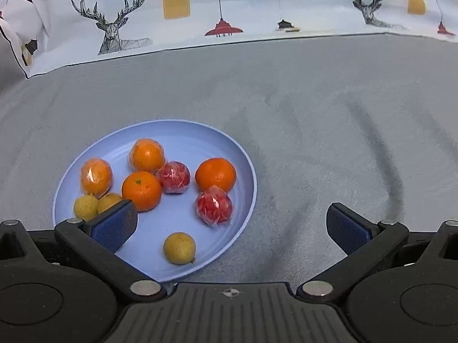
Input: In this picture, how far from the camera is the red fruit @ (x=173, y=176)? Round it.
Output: Depth: 27 cm.
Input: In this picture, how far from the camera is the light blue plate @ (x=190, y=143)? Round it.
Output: Depth: 33 cm.
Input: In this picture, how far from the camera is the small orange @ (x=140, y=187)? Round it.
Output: Depth: 26 cm.
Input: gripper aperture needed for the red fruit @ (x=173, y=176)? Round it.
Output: About 3 cm, judging by the image.
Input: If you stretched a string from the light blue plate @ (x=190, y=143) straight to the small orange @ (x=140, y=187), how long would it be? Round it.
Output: roughly 9 cm
